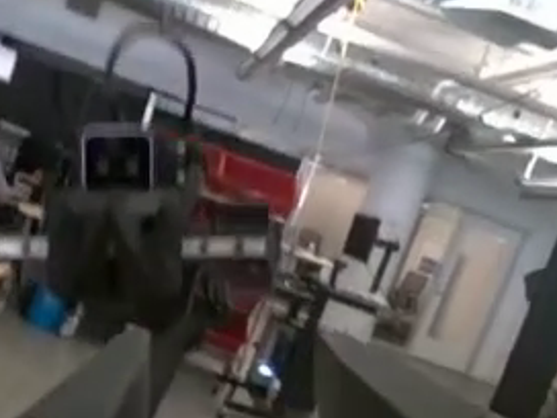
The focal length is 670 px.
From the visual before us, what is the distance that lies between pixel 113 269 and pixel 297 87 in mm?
4634

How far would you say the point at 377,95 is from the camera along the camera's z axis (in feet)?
16.560

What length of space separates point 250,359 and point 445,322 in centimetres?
172.4

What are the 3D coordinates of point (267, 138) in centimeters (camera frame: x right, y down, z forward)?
(-9.5, -49.7, 480.0)

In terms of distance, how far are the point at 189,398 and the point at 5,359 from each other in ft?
3.782

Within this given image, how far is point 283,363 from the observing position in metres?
4.039

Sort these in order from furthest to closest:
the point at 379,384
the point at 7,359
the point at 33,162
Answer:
the point at 33,162 → the point at 7,359 → the point at 379,384

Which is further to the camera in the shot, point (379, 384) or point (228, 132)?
point (228, 132)

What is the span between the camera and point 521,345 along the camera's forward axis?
0.681m

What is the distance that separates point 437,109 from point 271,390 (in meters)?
2.445

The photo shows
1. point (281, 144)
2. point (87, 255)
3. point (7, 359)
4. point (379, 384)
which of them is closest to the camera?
point (379, 384)

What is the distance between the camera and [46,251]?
0.356m

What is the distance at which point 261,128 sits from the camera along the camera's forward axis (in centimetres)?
478.8

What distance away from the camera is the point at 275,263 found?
1.299ft

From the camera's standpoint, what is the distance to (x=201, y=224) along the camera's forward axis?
1.285 feet

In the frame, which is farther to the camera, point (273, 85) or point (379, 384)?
point (273, 85)

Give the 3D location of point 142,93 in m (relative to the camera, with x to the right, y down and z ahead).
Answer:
(-0.967, -0.816, 4.654)

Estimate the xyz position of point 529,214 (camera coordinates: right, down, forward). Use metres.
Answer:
(1.857, 0.050, 5.332)

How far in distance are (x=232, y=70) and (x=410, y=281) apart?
2013 millimetres

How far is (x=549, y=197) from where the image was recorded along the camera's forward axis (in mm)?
5401

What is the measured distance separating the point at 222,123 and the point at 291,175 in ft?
2.042

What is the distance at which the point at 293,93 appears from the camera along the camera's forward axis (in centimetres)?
486.7

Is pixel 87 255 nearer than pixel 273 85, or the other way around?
pixel 87 255
